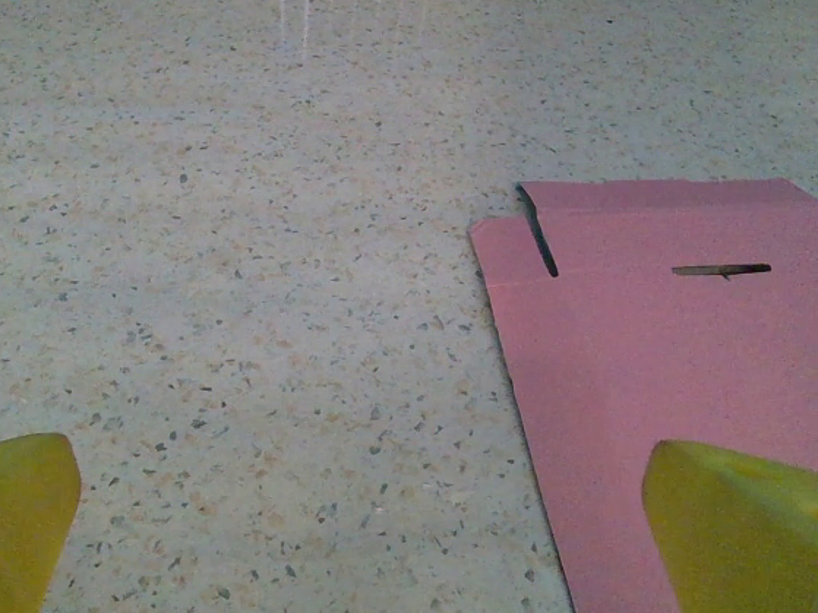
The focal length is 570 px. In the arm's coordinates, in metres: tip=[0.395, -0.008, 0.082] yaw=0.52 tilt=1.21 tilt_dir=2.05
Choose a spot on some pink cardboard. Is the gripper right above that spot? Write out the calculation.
Pink cardboard: at (631, 356)
Where the gripper would land: (330, 580)
Gap right in the image ~ 0.102 m
Gap up in the image ~ 0.073 m
Image right, in the arm's axes = (cos(yaw), sin(yaw)) = (cos(0.52), sin(0.52)) = (0.868, 0.497)
Image up, in the arm's axes = (-sin(yaw), cos(yaw)) = (-0.497, 0.868)
Move = gap right * image right + gap up * image up = 0.102 * (0.868, 0.497) + 0.073 * (-0.497, 0.868) = (0.052, 0.114) m
Goal = tip + move = (0.395, -0.008) + (0.052, 0.114) = (0.447, 0.106) m
Distance to move = sqrt(0.052**2 + 0.114**2) = 0.125 m
Lined up (within 0.02 m)? 0.125 >= 0.02, so no
